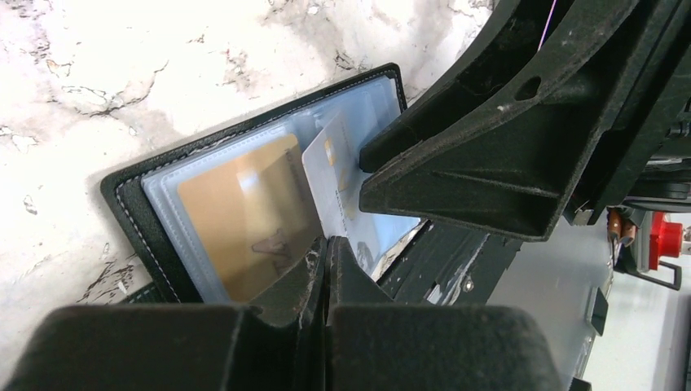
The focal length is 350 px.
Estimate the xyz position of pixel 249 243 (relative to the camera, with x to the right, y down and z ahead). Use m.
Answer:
(-0.041, 0.018, 0.148)

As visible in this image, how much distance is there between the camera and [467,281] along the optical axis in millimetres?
296

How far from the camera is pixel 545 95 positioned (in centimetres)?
11.4

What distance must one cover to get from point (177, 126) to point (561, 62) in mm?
133

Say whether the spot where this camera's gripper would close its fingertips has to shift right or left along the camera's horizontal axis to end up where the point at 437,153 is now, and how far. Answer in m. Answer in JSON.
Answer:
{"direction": "right", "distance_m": 0.043}

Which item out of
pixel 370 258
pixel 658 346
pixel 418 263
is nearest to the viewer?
pixel 370 258

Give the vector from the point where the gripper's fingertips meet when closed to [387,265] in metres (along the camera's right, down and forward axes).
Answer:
(0.032, 0.023, 0.075)

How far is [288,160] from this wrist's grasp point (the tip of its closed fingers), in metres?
0.042

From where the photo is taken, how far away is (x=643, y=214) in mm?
698

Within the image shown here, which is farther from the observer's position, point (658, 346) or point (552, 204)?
point (658, 346)

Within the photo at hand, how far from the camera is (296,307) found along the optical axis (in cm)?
7.6

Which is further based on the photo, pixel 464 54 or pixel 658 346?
pixel 658 346

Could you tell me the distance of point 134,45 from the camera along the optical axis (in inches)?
4.63

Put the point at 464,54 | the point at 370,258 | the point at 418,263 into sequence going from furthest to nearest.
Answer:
the point at 418,263 → the point at 370,258 → the point at 464,54

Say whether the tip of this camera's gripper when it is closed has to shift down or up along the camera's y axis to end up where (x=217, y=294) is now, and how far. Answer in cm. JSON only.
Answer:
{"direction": "down", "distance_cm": 1.8}

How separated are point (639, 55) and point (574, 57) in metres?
0.017

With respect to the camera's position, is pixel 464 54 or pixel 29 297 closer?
pixel 29 297

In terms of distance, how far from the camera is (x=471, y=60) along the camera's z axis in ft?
0.506

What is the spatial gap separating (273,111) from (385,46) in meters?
0.090

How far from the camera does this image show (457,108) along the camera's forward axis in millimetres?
164

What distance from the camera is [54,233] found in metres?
0.107

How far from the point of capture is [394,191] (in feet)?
0.508

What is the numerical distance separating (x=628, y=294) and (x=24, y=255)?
292.0 centimetres

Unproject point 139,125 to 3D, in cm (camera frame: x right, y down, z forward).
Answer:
(-7.2, -2.5, 12.1)

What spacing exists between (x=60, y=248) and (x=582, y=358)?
797mm

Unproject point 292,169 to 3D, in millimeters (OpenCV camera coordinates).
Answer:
(-26, -14, 160)

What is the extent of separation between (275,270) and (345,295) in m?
0.081
